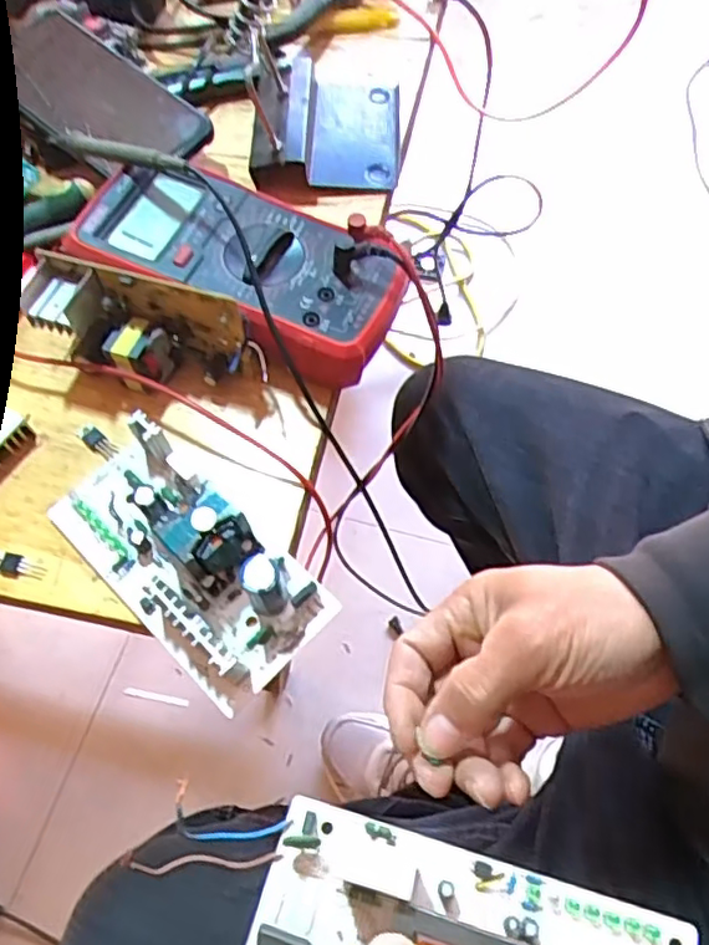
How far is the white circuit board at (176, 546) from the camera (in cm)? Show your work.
Edges: (94, 472), (289, 664)
True span ≈ 13.0 cm
Span in the image = √((289 - 94)² + (664 - 472)²) = 274 px
Focal length ≈ 710 px
Distance from the camera = focal length · true span / span in the image = 710 · 13.0 / 274 = 33.7 cm
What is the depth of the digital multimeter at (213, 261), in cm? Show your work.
Edges: (102, 186), (386, 336)
True span ≈ 18.1 cm
Span in the image = √((386 - 102)² + (336 - 186)²) = 321 px
Distance from the camera = focal length · true span / span in the image = 710 · 18.1 / 321 = 40.0 cm
